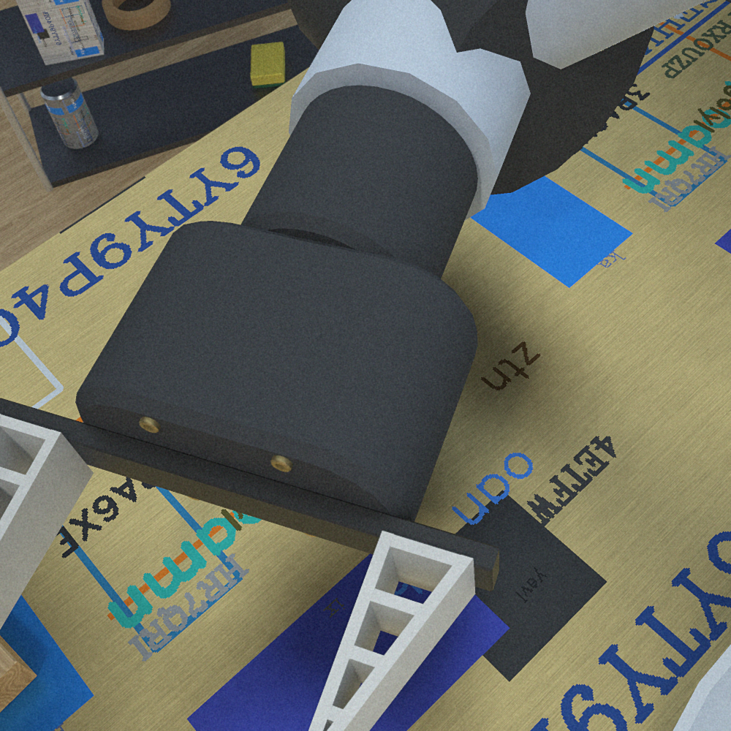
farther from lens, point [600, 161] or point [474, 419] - point [600, 161]
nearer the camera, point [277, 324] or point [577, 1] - point [277, 324]
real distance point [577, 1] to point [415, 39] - 4.5 cm
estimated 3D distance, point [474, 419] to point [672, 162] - 15.9 cm
